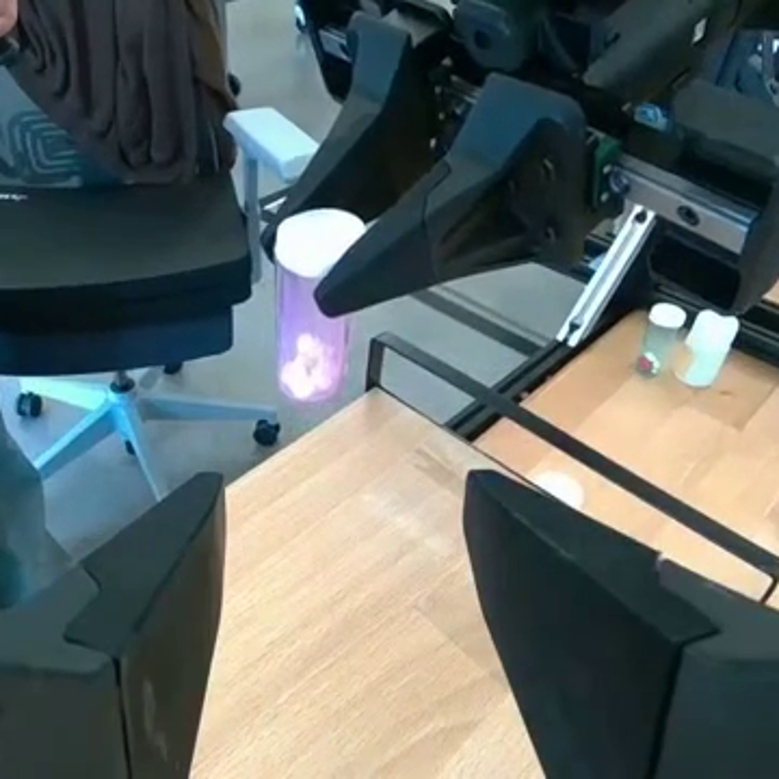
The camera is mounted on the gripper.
Pointing the fingers straight at the pink bottle at column 317, row 236 calls for a shift of 0.3 cm to the left and 2.5 cm up.
In the pointing direction, the distance still to close between the jaws and the pink bottle at column 317, row 236 is 10.8 cm.
